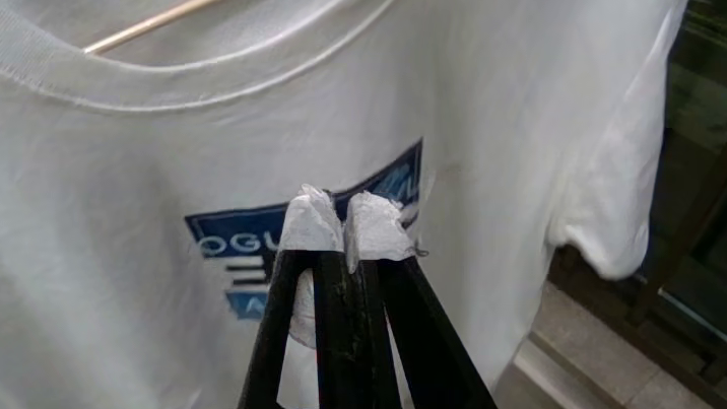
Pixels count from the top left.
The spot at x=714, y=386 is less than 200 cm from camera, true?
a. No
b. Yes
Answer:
b
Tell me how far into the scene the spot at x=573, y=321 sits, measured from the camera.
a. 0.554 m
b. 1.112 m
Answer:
b
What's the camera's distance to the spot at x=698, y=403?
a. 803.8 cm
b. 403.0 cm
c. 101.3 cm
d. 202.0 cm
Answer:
c
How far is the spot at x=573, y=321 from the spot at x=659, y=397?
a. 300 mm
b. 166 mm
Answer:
b
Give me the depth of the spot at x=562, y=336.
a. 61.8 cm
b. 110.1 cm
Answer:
b
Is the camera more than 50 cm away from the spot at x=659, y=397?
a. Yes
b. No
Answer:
a
